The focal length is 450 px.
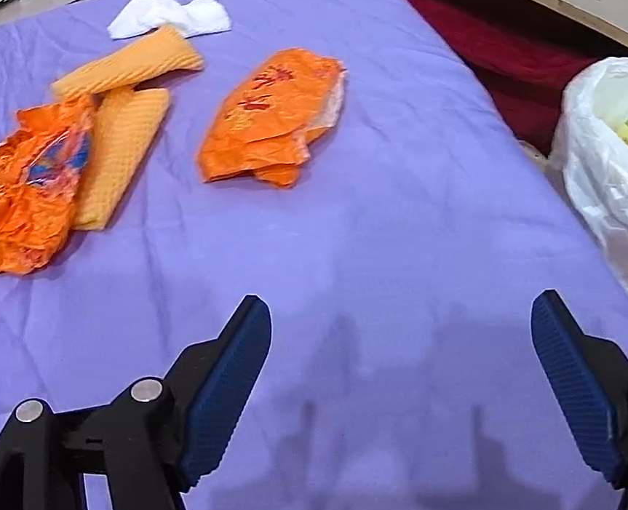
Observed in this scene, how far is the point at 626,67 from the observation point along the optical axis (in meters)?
0.327

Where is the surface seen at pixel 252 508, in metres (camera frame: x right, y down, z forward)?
(-0.034, 0.119, 0.185)

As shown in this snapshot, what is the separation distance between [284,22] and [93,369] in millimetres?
365

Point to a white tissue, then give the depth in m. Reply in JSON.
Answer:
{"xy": [172, 16], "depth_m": 0.400}

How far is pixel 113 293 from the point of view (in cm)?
24.5

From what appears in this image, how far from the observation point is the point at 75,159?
26.3cm

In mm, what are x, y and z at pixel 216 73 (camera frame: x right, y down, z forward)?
(-90, -153, 364)

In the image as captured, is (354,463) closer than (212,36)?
Yes

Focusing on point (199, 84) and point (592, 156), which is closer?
point (592, 156)

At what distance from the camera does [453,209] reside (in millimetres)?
279

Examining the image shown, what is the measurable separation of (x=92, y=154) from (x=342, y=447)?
250 mm

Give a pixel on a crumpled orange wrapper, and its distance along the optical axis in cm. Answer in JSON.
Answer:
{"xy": [33, 190], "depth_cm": 24.7}

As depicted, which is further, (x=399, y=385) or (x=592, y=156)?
(x=592, y=156)

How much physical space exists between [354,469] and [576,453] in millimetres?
114

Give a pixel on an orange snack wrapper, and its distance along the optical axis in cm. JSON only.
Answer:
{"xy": [270, 118], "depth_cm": 27.9}

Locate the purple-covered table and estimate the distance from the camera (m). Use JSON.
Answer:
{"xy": [368, 230], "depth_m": 0.271}

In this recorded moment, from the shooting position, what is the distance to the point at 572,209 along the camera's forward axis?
0.921ft

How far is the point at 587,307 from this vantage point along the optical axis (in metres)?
0.236

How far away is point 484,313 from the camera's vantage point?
238mm

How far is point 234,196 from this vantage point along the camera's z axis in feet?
0.936

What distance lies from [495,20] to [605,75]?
0.960ft
